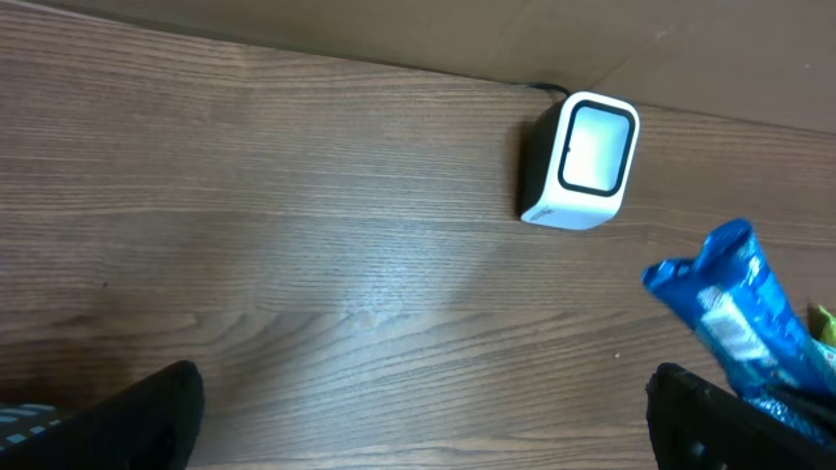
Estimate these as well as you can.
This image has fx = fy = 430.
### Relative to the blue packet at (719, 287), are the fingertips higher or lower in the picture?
lower

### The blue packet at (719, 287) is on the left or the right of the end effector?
right

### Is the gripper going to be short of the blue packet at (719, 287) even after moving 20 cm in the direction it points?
no

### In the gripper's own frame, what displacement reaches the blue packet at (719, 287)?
right: 15.6 cm, down: 4.8 cm, forward: 11.4 cm

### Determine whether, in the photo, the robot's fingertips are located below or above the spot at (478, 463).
above

